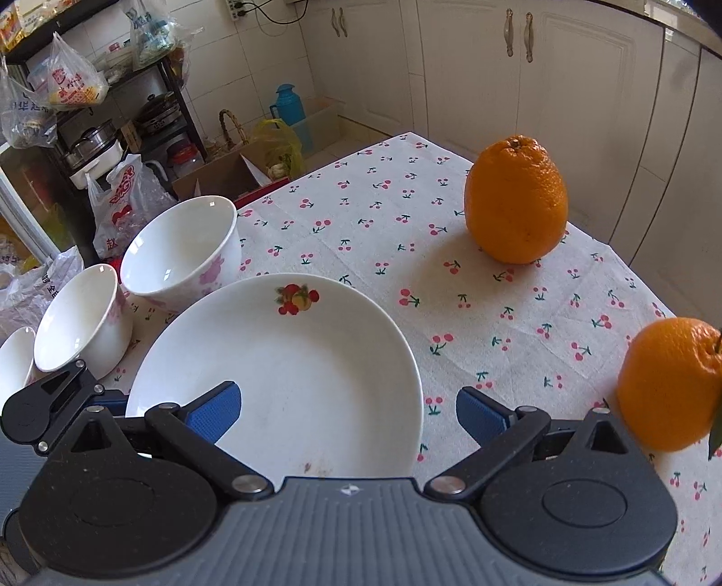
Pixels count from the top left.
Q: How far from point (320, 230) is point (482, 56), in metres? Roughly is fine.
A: 0.85 metres
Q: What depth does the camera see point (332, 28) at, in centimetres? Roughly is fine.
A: 108 centimetres
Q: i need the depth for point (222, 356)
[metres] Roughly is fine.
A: 0.22 metres
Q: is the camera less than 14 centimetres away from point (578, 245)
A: no
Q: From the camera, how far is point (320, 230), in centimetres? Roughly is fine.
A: 29 centimetres
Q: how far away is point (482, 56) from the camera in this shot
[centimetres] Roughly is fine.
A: 69 centimetres
